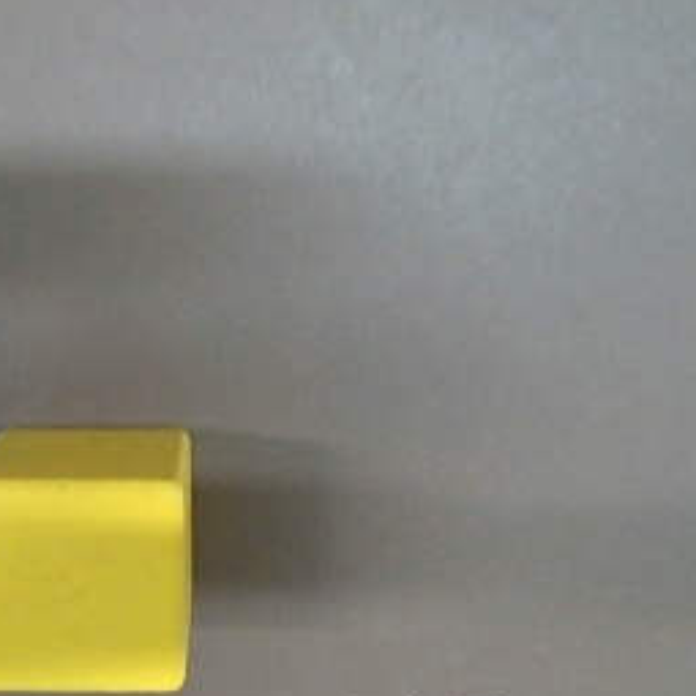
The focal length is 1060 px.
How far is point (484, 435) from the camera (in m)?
0.278
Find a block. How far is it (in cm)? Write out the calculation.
Location: (75, 560)
Edge pixels: (72, 429), (72, 691)
Size in the image = 691 - 429 = 262 px
Actual size: about 6.4 cm
Distance = focal length * actual size / size in the image = 1060 * 6.4 / 262 = 25.9 cm
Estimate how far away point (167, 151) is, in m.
0.266
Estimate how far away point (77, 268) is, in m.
0.272
